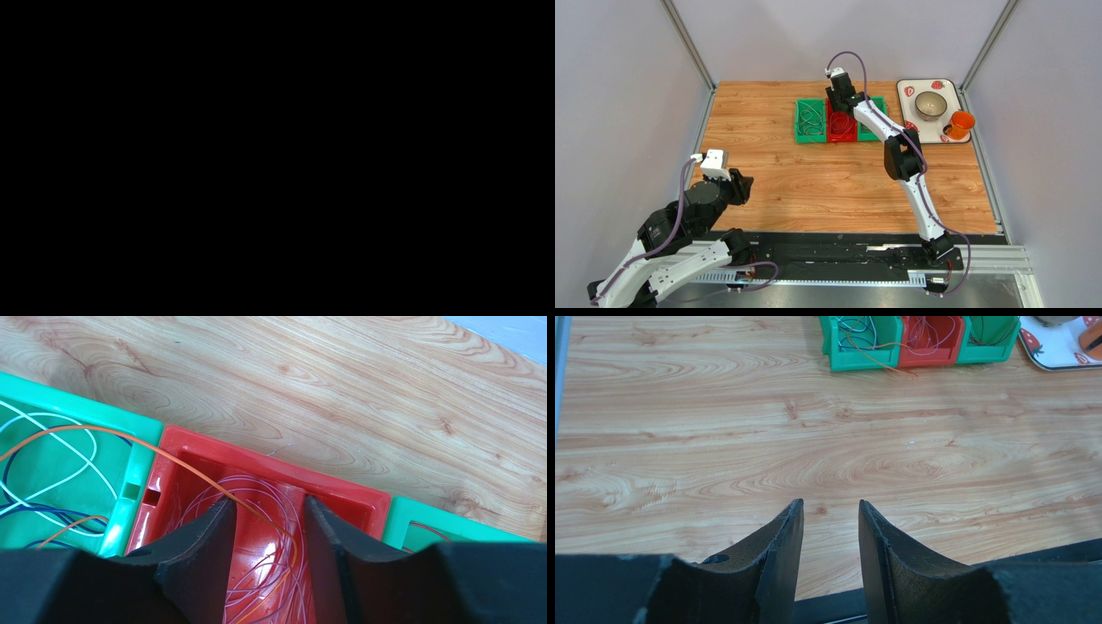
How distant is pixel (373, 486) from the red bin located at (270, 460)? Tell me briefly. Roughly 12.7 cm.
How distant is pixel (462, 344) from pixel (85, 488)? Tell me briefly. Roughly 32.8 cm.
How distant is pixel (334, 456) from pixel (310, 483)? Tell me briefly. Roughly 9.1 cm.
